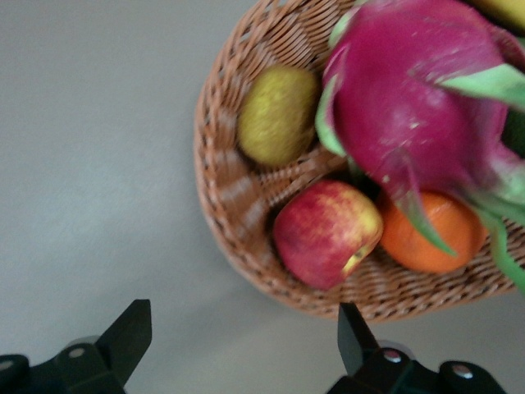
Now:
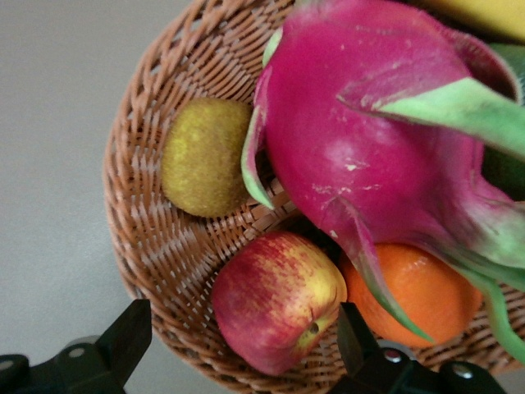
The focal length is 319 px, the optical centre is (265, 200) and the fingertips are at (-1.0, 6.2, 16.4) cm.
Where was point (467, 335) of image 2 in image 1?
[468, 269]
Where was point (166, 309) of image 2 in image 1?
[238, 235]
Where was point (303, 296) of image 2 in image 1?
[357, 226]
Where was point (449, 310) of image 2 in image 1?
[463, 243]
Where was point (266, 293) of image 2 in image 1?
[328, 223]
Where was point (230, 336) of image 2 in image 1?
[295, 256]
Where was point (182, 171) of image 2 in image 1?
[263, 125]
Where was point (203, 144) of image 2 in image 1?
[283, 103]
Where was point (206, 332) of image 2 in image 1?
[266, 255]
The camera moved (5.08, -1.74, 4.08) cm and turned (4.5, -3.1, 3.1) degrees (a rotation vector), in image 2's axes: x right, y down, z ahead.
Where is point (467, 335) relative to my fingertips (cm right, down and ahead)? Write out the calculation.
Same point in image 1: (468, 269)
Lens distortion: small
Corrected for the turn = (468, 269) rotated by (-4.5, 3.1, -3.1) degrees = (502, 287)
Parallax in y = 287 − 335 = -48 px
Pixels from centre = 287 − 200 = 87 px
Depth = (focal length × move down − pixels from centre × move ahead) ÷ parallax = (319 × (-1.74) − 87 × 4.08) ÷ (-48) = (-555.06 − 354.96) ÷ (-48) = -910.02 ÷ (-48) = 19.0 cm
Right of the camera ≈ 12.2 cm
Down from the camera ≈ 8.1 cm
From the fingertips = (right, down, depth) − fingertips = (12.2, 8.1, 19.0) − (-1.0, 6.2, 16.4) = (13.2, 1.9, 2.6) cm
Is that point where the fingertips would close? no
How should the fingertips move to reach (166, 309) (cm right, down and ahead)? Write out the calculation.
Same point in image 1: (238, 235)
Lens distortion: small
Corrected for the turn = (238, 235) rotated by (-4.5, 3.1, -3.1) degrees = (258, 261)
Parallax in x = 258 − 166 = 92 px
Pixels from centre = 258 − 265 = -7 px
Depth = (focal length × move right − pixels from centre × move ahead) ÷ parallax = (319 × 5.08 − (-7) × 4.08) ÷ 92 = (1620.52 − (-28.56)) ÷ 92 = 1649.08 ÷ 92 = 17.9 cm
Right of the camera = (x − centre x) × depth ÷ focal length = (166 − 265) × 17.9 ÷ 319 = -5.6 cm
Down from the camera = (y − centre y) × depth ÷ focal length = (309 − 200) × 17.9 ÷ 319 = 6.1 cm
From the fingertips = (right, down, depth) − fingertips = (-5.6, 6.1, 17.9) − (-1.0, 6.2, 16.4) = (-4.6, -0.1, 1.5) cm
Is that point where the fingertips would close? maybe
